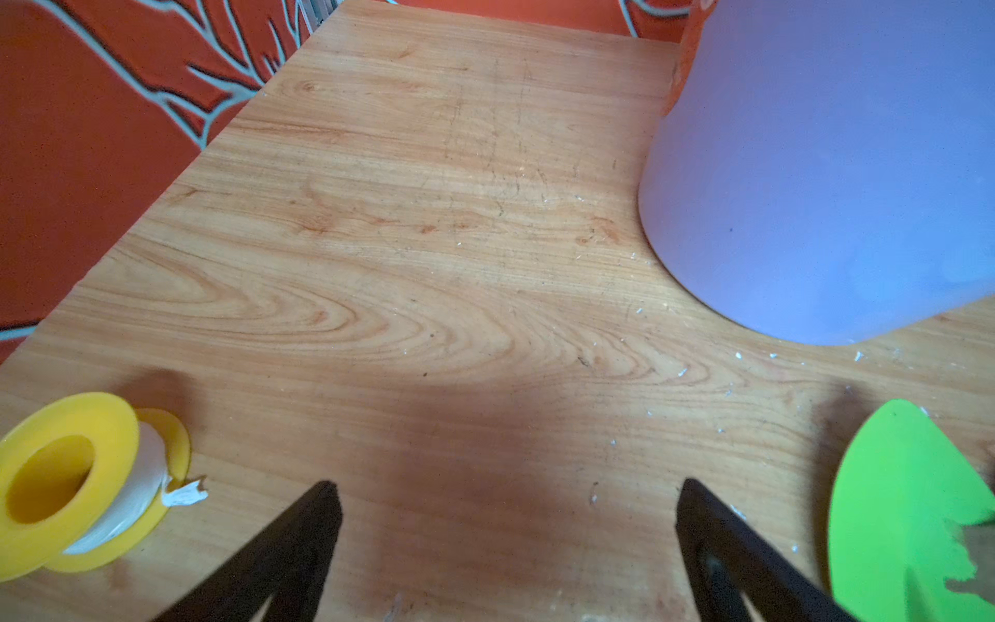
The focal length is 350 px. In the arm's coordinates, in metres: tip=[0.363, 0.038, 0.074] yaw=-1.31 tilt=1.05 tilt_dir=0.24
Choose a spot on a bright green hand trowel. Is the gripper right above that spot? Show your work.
Bright green hand trowel: at (910, 493)
Going straight down, the gripper lands at: (500, 514)
Error right in the picture ≈ 0.170 m
Error up in the picture ≈ 0.005 m
Picture right, in the arm's axes = (cos(yaw), sin(yaw)) = (cos(-1.31), sin(-1.31)) = (0.258, -0.966)
Picture up, in the arm's axes = (-sin(yaw), cos(yaw)) = (0.966, 0.258)
Move = error right · picture right + error up · picture up = 0.170 · (0.258, -0.966) + 0.005 · (0.966, 0.258) = (0.049, -0.163) m
New position = tip + move = (0.363, 0.038) + (0.049, -0.163) = (0.412, -0.125) m
Distance to move = √(0.049² + (-0.163)²) = 0.170 m
Lined up (within 0.02 m)? 0.170 ≥ 0.02, so no
